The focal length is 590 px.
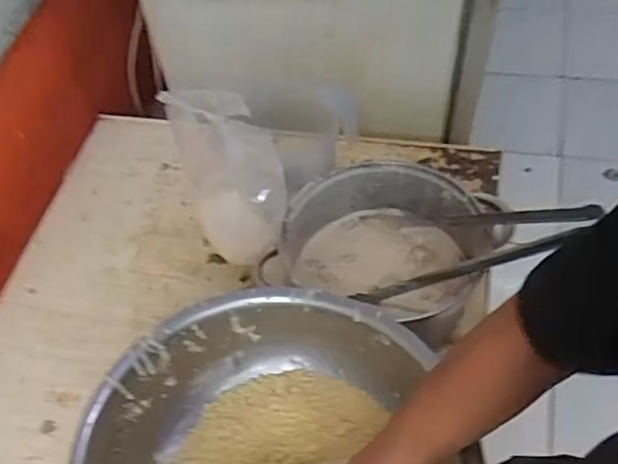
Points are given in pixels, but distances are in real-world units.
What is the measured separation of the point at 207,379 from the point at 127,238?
0.304 metres

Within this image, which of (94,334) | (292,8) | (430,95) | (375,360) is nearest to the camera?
(375,360)

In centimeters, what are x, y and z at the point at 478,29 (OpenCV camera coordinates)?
(25.2, -29.5, 98.3)

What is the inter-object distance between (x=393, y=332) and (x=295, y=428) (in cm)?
16.3

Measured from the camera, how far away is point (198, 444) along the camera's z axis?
644mm

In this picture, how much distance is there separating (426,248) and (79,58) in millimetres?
717

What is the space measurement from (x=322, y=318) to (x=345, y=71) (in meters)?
0.510

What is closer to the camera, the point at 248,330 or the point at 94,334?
the point at 248,330

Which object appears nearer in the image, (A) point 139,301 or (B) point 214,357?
(B) point 214,357

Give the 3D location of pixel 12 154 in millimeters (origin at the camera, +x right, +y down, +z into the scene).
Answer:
(-505, -127, 1019)

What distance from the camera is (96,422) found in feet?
1.852

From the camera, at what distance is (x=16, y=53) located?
3.357 feet

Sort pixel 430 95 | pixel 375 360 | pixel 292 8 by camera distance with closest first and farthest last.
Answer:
pixel 375 360 < pixel 292 8 < pixel 430 95

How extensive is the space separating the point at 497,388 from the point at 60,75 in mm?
933

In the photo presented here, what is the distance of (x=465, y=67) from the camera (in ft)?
3.385

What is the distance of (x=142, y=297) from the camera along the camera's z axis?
817 millimetres

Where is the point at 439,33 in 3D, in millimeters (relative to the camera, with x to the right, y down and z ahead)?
(194, -289, 974)

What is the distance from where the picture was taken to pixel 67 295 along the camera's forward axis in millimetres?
819

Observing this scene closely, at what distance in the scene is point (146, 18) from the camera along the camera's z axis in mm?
1068

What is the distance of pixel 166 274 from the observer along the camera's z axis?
0.836m

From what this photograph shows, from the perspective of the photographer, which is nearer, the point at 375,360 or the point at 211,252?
the point at 375,360

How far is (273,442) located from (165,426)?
0.126 m

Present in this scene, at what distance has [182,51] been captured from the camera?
106.6 cm
